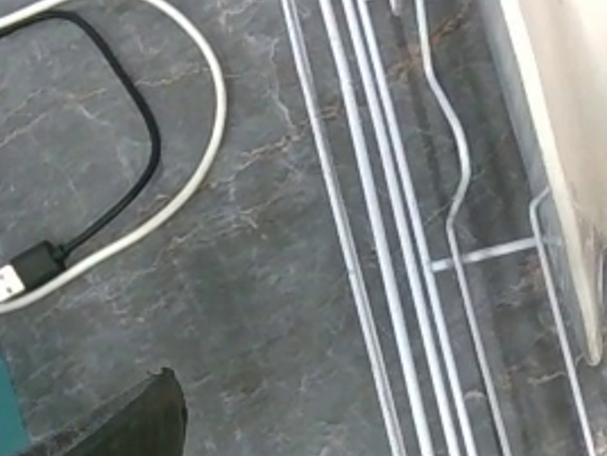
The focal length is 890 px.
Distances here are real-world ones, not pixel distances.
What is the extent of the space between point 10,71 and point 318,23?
0.440 feet

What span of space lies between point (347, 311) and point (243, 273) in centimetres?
4.5

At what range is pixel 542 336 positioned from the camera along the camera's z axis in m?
0.33

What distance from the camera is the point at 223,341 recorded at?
1.186 ft

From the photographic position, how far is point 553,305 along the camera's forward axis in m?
0.33

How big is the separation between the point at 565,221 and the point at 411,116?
0.21m

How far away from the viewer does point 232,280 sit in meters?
0.36

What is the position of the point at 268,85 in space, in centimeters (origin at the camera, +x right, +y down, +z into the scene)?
(-1.3, -5.9, 37.7)

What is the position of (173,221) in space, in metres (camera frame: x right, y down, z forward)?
(-0.052, -0.002, 0.375)

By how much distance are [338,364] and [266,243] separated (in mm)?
57

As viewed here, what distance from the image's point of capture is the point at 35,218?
0.39 metres

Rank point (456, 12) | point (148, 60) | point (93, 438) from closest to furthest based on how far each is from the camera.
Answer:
point (93, 438) → point (456, 12) → point (148, 60)

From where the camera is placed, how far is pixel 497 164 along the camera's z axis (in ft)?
1.14

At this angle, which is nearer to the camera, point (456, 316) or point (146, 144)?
point (456, 316)

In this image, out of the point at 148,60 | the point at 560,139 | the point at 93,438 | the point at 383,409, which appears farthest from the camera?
the point at 148,60

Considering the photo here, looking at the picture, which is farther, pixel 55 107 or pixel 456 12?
pixel 55 107

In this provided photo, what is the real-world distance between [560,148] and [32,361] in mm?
279

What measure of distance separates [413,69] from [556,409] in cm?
14.8

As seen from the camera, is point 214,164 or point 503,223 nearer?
point 503,223

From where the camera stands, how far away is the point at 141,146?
38.5 centimetres

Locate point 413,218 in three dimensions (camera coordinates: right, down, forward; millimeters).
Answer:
(44, -4, 350)

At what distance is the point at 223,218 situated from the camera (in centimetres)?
37.1

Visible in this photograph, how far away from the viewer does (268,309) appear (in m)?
0.36
